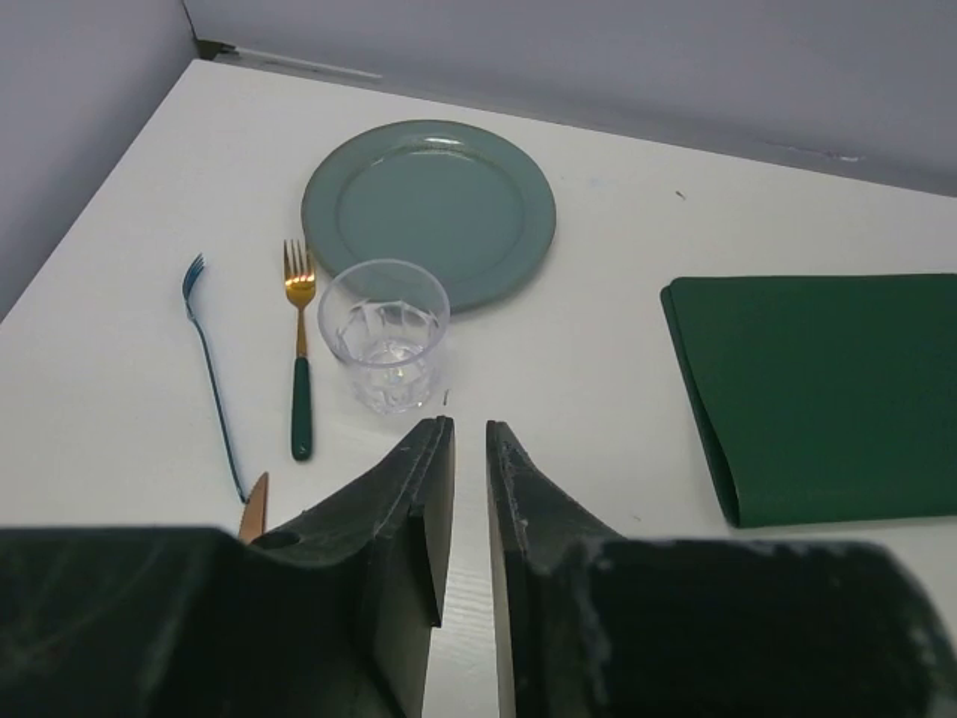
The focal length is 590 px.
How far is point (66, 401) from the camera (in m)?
0.42
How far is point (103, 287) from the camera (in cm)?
47.3
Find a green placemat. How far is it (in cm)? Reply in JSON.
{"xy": [823, 377], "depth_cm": 46.8}
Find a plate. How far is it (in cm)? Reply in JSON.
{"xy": [437, 195], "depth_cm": 53.6}
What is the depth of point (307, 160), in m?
0.56
